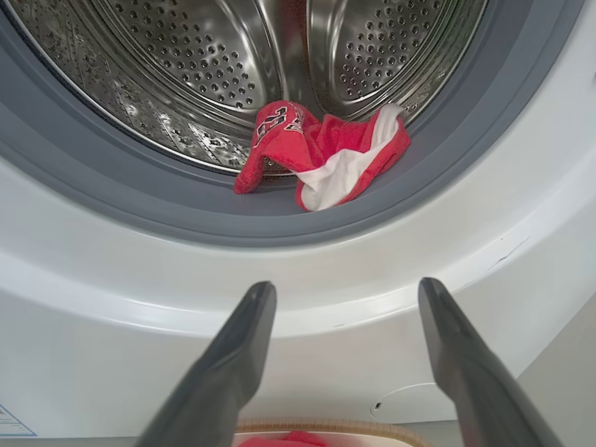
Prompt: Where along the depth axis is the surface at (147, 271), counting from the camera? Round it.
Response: Somewhere near 11in.

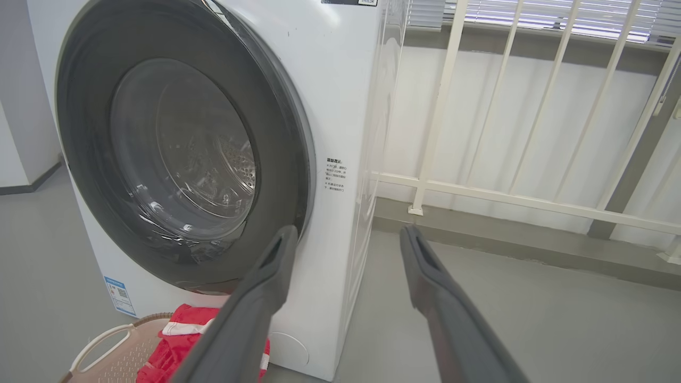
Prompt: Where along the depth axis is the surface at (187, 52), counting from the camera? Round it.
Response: Somewhere near 13in.

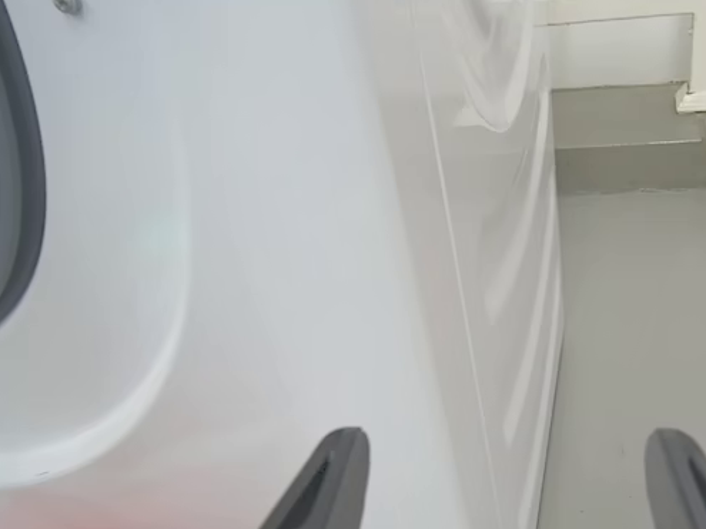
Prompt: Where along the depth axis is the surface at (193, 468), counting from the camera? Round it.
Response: Somewhere near 14in.

